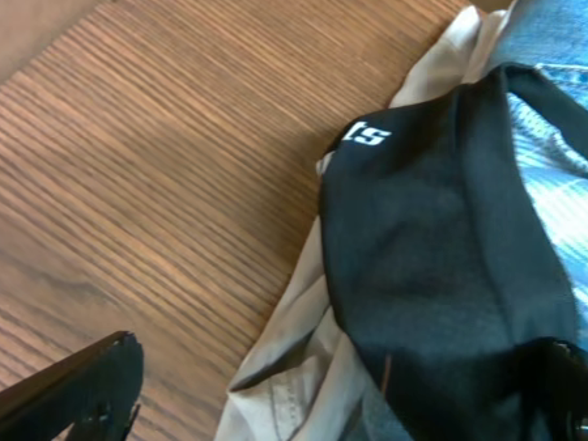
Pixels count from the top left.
The black fabric at (446, 278): left or right of the hand?
(A) left
(B) right
(B) right
wrist camera: gripper needs up or down to point at the black fabric at (446, 278)?
(A) down
(B) up
(B) up
